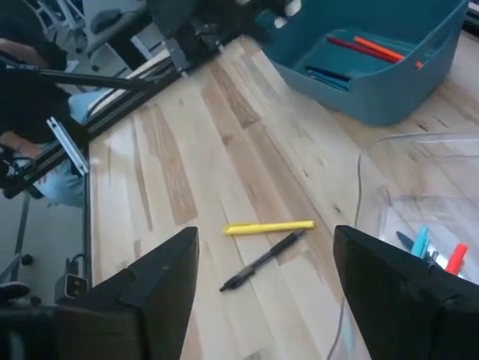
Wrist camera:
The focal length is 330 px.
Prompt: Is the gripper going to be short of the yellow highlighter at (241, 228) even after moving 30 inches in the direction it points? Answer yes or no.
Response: No

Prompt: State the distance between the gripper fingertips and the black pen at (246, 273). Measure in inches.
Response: Approx. 13.5 inches

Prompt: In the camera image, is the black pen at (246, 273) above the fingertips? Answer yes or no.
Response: No

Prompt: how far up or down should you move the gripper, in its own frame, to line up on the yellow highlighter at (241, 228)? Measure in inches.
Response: Down: 6.8 inches

